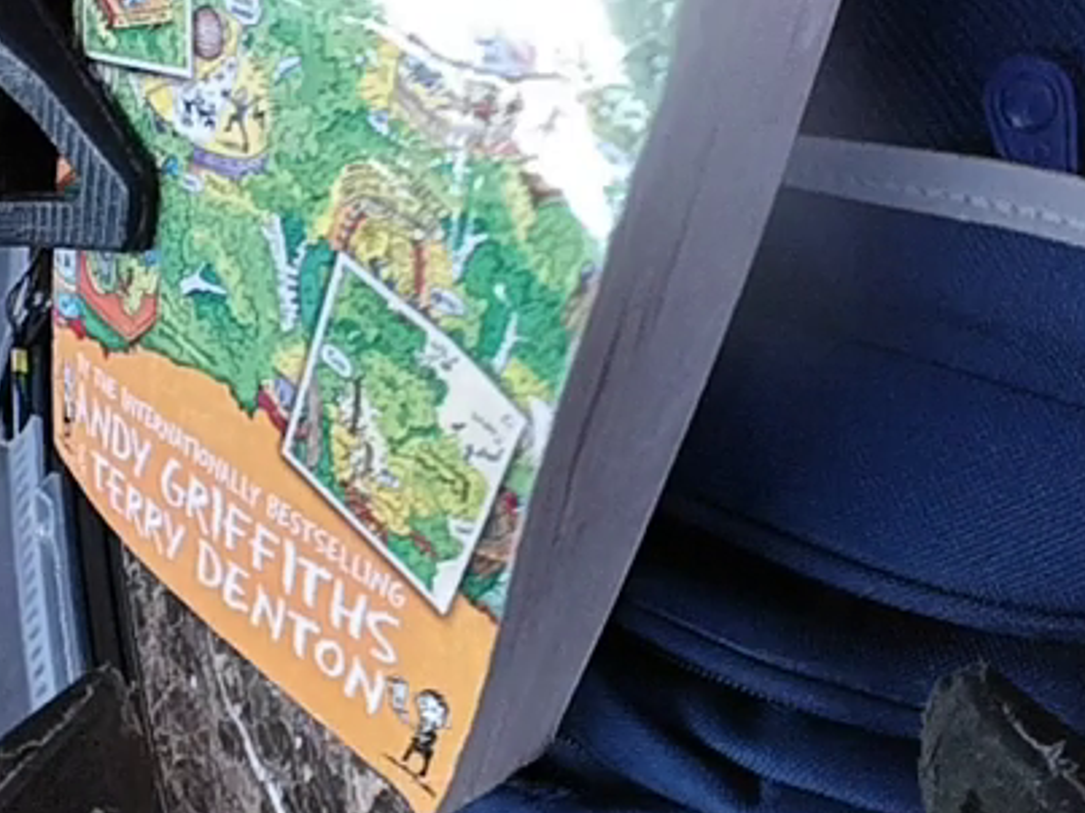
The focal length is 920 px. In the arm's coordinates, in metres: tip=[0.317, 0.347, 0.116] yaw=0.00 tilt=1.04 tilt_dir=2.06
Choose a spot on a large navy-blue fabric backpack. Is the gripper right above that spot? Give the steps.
Large navy-blue fabric backpack: at (1059, 413)
Going straight down, the gripper lands at: (739, 711)
Error right in the image: about 0.054 m
Error up in the image: about 0.036 m
Image right, in the arm's axes = (cos(yaw), sin(yaw)) = (cos(0.00), sin(0.00)) = (1.000, 0.000)
Image up, in the arm's axes = (-sin(yaw), cos(yaw)) = (0.000, 1.000)
Move = error right * image right + error up * image up = 0.054 * (1.000, 0.000) + 0.036 * (0.000, 1.000) = (0.054, 0.036) m
Target = tip + move = (0.317, 0.347) + (0.054, 0.036) = (0.371, 0.383) m
Distance to move = sqrt(0.054^2 + 0.036^2) = 0.065 m
Lined up (within 0.02 m)? 0.065 >= 0.02, so no
